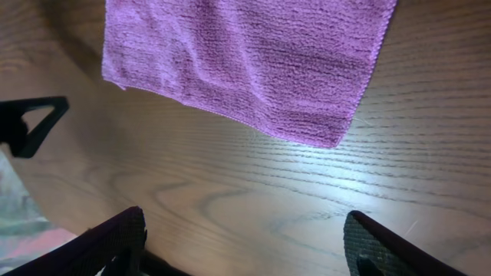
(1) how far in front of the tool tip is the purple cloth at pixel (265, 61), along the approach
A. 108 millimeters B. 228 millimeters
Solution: A. 108 millimeters
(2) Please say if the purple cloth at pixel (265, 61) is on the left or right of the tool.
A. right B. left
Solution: A. right
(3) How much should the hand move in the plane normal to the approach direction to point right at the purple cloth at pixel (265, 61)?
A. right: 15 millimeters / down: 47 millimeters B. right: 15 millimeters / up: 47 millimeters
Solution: B. right: 15 millimeters / up: 47 millimeters
